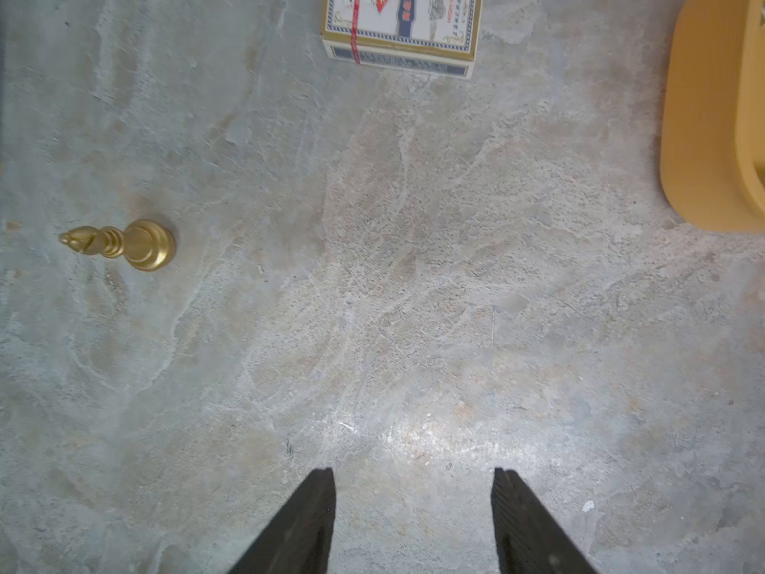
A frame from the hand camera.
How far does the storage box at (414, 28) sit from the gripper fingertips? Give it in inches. 8.1 in
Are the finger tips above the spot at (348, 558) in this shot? yes
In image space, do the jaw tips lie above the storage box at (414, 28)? no
